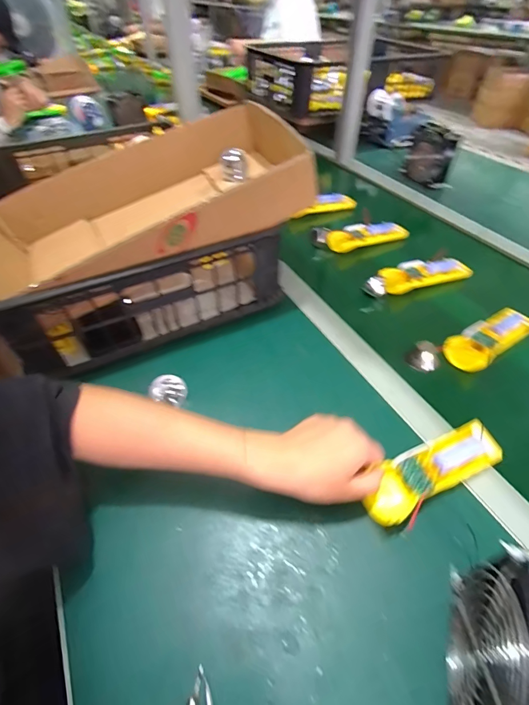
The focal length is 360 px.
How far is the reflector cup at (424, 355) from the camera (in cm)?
50.1
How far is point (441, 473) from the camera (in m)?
0.355
